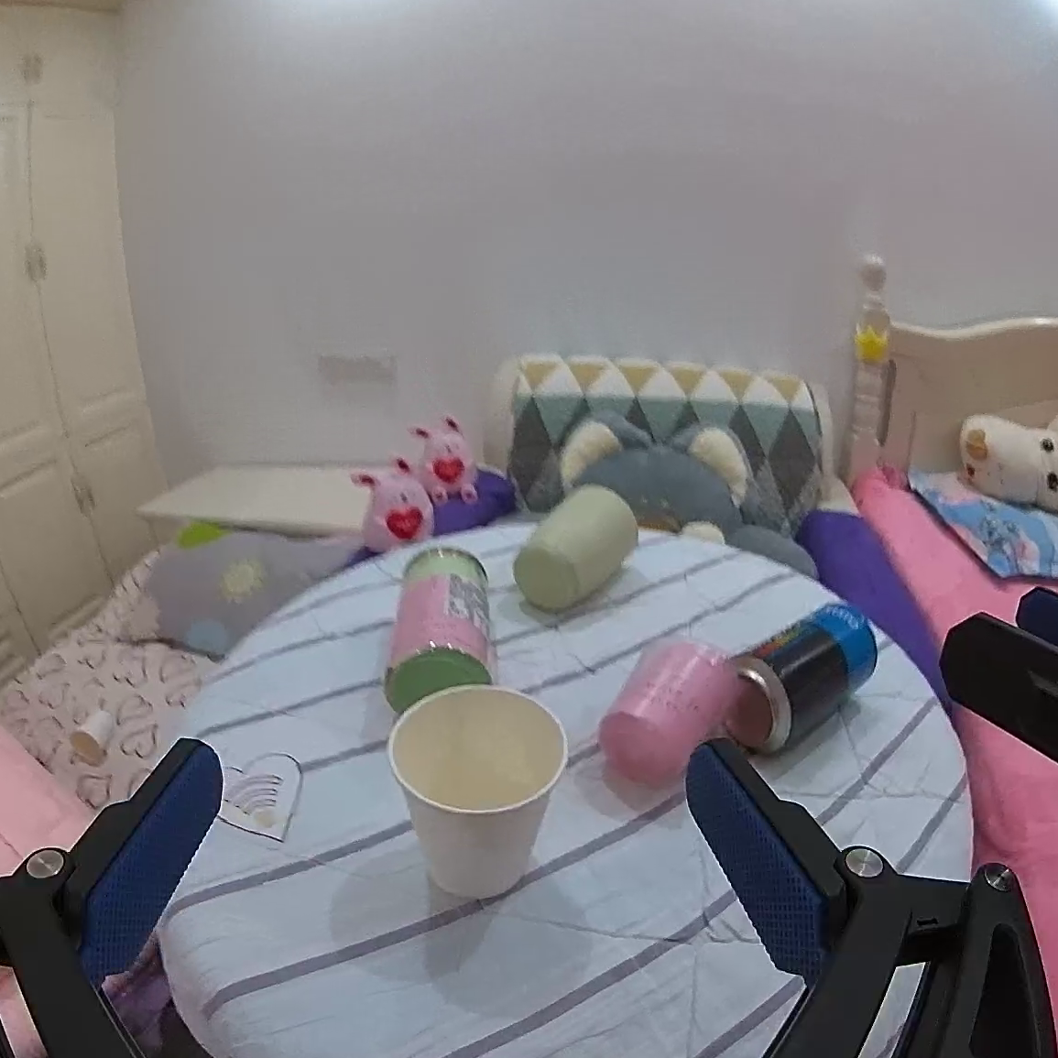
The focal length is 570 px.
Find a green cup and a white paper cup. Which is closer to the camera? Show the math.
Green cup: pixel (576, 547), depth ≈ 44.1 cm
White paper cup: pixel (477, 788), depth ≈ 24.9 cm
Depths: 24.9 < 44.1
Answer: white paper cup
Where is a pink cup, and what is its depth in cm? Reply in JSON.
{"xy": [660, 711], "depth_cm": 27.6}
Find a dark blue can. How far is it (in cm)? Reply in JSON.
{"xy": [812, 673], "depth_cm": 27.8}
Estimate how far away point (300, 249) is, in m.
1.365
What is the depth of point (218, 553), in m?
1.242
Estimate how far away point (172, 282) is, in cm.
156.7
